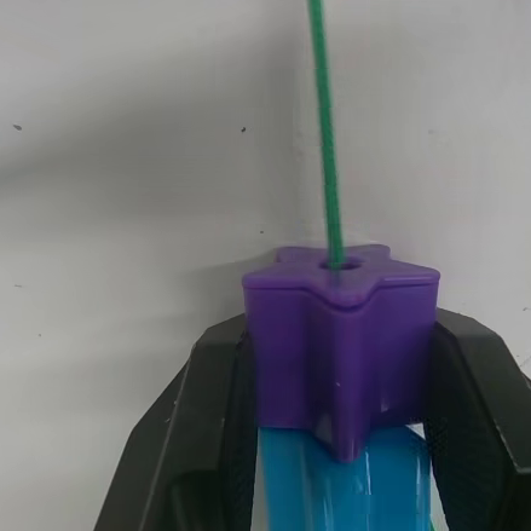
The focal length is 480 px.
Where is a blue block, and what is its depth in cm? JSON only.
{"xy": [346, 504], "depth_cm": 8.6}
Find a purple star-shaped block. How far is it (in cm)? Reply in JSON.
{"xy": [341, 355], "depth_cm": 7.4}
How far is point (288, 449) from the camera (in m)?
0.09
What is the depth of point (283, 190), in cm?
10.3
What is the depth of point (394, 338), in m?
0.08
